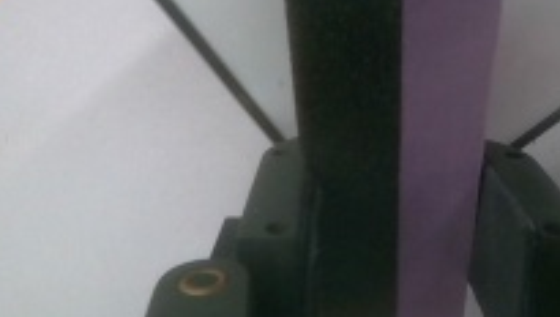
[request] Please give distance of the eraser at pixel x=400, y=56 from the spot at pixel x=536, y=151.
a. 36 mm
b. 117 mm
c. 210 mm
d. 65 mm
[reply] b
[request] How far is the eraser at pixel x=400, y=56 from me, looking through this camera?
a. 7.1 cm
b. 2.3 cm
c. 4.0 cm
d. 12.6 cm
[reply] a
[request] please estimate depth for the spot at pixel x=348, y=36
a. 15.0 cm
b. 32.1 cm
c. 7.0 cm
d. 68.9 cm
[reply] c
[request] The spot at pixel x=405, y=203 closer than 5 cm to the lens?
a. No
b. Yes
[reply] a
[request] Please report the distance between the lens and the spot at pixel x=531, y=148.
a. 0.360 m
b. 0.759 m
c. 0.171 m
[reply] c
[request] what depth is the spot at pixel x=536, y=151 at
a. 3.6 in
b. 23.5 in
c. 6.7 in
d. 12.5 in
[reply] c
